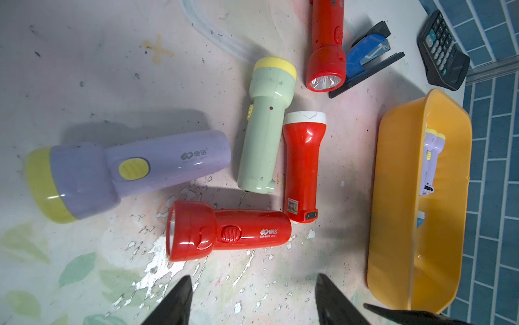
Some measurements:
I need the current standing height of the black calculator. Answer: I'd say 3.8 centimeters.
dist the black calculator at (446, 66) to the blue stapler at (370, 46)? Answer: They're about 30.7 centimeters apart.
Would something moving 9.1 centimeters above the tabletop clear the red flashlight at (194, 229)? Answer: yes
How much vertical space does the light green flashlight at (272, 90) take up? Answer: I'd say 4.5 centimeters.
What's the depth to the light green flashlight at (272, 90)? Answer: Depth: 17.1 centimeters.
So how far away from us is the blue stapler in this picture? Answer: I'd estimate 26.5 centimeters.
